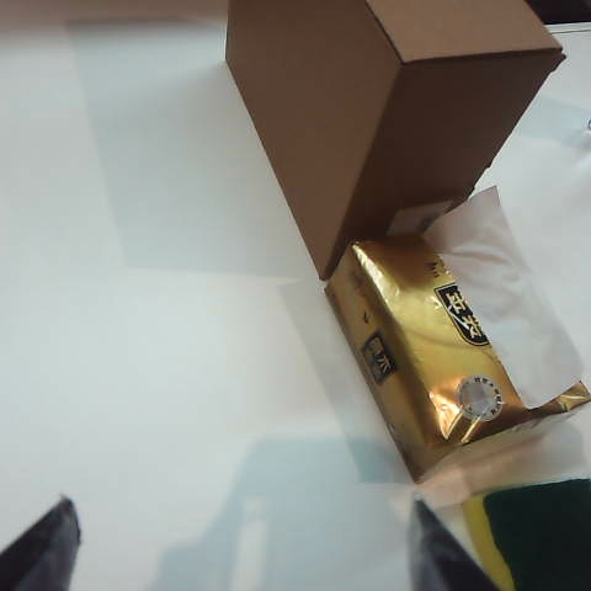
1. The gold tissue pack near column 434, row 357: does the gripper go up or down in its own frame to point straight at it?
Shift down.
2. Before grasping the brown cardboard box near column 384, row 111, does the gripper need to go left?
No.
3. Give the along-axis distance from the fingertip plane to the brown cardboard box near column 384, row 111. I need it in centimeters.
Still 20.9 cm.
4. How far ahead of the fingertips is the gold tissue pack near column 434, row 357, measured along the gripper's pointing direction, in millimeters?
Still 184 mm.
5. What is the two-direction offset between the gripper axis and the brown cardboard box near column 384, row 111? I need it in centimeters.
Go 4.9 cm right and 2.8 cm up.
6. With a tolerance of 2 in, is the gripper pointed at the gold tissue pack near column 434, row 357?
No.
